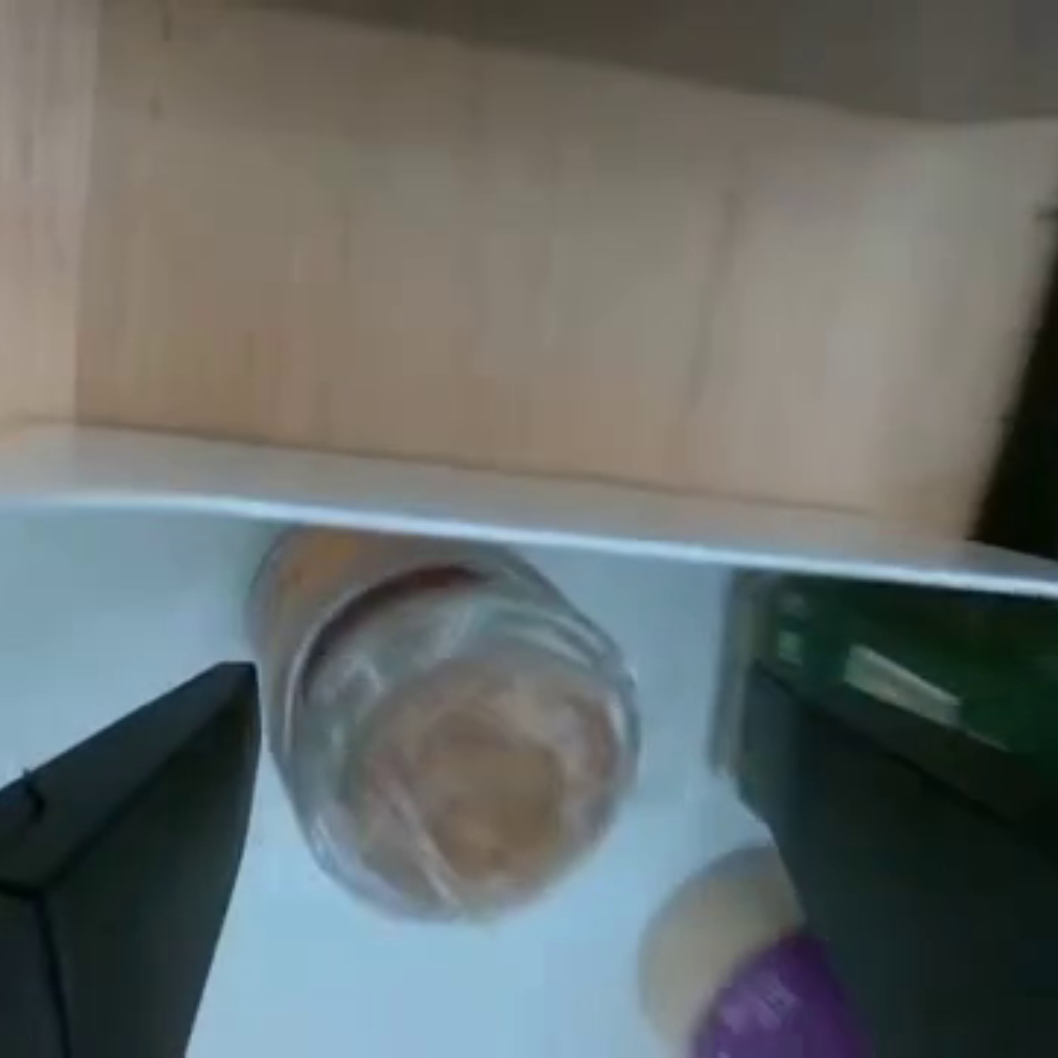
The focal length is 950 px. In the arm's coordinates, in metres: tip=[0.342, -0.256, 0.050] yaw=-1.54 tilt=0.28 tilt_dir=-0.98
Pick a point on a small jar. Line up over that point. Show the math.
Small jar: pixel (448, 721)
Going straight down, the gripper lands at: (499, 694)
Offset right in the picture ≈ -0.010 m
Offset up in the picture ≈ 0.002 m
Picture right, in the arm's axes = (cos(yaw), sin(yaw)) = (cos(-1.54), sin(-1.54)) = (0.031, -1.000)
Picture up, in the arm's axes = (-sin(yaw), cos(yaw)) = (1.000, 0.031)
Move = offset right × picture right + offset up × picture up = -0.010 × (0.031, -1.000) + 0.002 × (1.000, 0.031) = (0.002, 0.010) m
Goal = tip + move = (0.342, -0.256) + (0.002, 0.010) = (0.344, -0.246) m
Distance to move = √(0.002² + 0.010²) = 0.010 m
Already lined up (within 0.02 m)? 0.010 < 0.02, so yes
